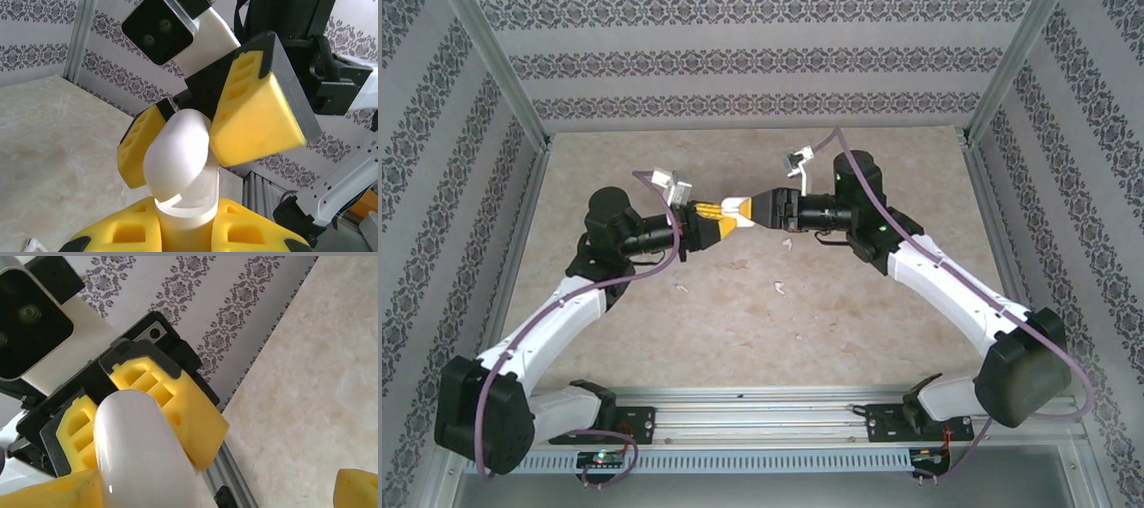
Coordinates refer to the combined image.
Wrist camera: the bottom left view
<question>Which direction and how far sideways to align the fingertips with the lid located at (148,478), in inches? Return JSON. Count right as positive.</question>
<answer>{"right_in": -0.8}</answer>
